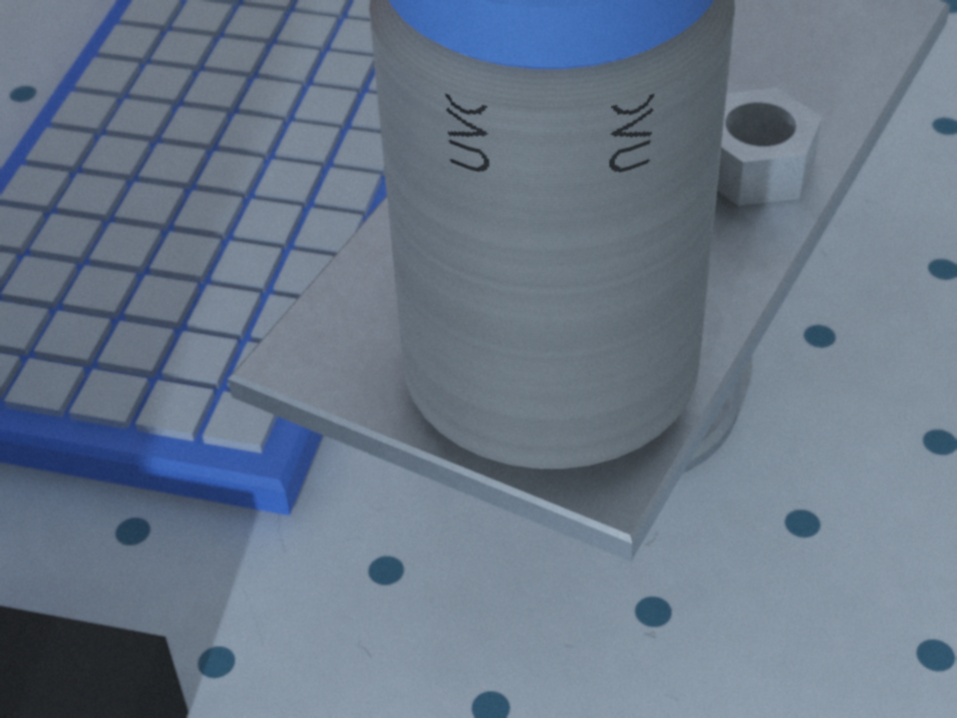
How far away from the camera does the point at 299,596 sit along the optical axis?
16.17 inches

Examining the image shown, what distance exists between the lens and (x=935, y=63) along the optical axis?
1.816ft

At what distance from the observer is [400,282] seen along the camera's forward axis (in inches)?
12.35

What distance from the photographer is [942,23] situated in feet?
1.43

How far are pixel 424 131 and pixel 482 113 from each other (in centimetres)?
1.5

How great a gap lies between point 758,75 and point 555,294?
0.15 m

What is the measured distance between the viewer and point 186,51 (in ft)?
1.78

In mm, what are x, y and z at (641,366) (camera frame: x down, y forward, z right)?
(1, 307, 31)

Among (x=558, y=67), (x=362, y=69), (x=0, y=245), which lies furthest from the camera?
(x=362, y=69)

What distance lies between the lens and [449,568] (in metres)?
0.41

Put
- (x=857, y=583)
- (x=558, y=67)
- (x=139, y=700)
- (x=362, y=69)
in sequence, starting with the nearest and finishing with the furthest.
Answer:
(x=558, y=67) < (x=139, y=700) < (x=857, y=583) < (x=362, y=69)

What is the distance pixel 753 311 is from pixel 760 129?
0.189 feet

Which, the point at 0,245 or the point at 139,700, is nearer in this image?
the point at 139,700

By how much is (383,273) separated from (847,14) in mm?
154

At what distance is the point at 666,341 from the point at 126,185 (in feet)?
0.80

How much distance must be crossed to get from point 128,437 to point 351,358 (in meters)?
0.10

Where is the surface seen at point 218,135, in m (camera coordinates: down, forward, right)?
(-0.071, 0.516, -0.083)

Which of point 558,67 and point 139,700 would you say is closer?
point 558,67

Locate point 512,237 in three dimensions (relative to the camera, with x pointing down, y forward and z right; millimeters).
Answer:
(-21, 279, 6)

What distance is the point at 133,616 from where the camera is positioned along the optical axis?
1.339 feet

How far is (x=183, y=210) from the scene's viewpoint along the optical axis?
0.49 metres

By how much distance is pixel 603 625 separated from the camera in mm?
402

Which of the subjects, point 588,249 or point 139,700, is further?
point 139,700
